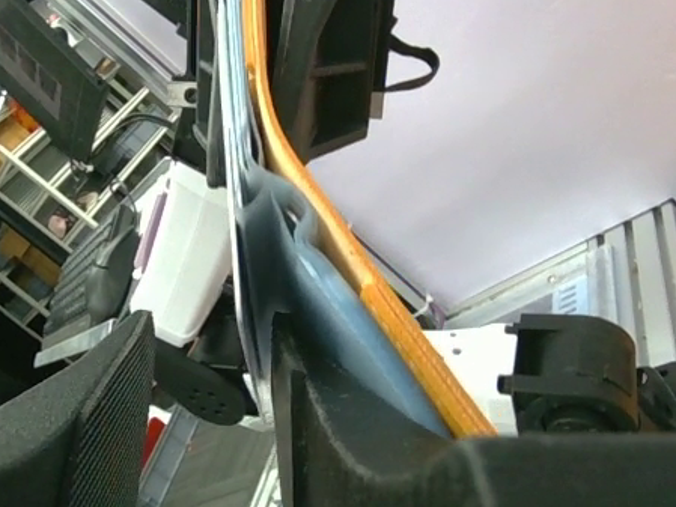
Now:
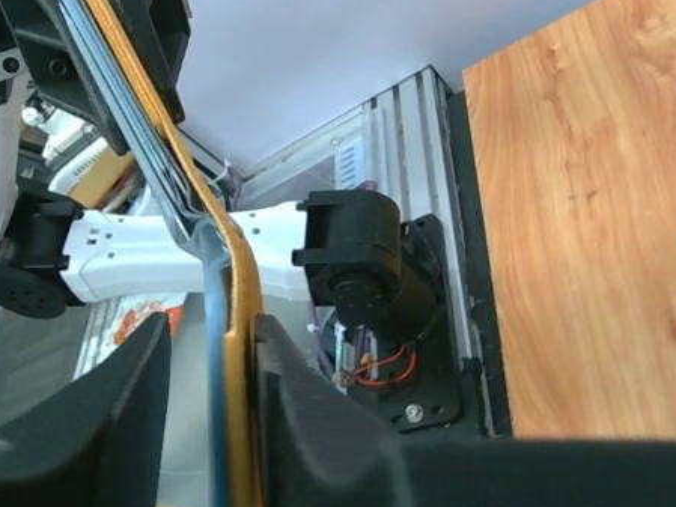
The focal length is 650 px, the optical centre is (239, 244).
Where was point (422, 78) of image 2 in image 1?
[661, 214]
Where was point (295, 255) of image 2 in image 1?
[502, 381]
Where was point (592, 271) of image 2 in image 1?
out of view
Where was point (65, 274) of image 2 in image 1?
[248, 380]
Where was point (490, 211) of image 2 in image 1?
out of view
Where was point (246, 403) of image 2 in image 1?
moved
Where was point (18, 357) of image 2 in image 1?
[200, 494]
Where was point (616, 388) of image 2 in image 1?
out of view
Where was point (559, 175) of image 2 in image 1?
out of view
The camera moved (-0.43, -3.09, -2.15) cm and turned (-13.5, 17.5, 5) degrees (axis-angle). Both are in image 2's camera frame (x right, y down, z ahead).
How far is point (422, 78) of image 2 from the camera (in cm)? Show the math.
Match in image 1: (661, 214)
Lens distortion: small
With the camera's turn undone = (661, 214) rotated by (13.5, -17.5, -5) degrees = (420, 44)
Parallax in y = 44 - 78 = -34 px
Pixels from centre = 44 - 244 = -200 px
Depth = (focal length · move down - pixels from centre · move ahead) / parallax = (650 · (-3.09) - (-200) · (-2.15)) / (-34) = (-2008.5 - 430) / (-34) = -2438.5 / (-34) = 71.7 cm
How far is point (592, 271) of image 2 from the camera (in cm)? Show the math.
Match in image 1: out of view, so can't triangulate
Depth ≈ 46.7 cm
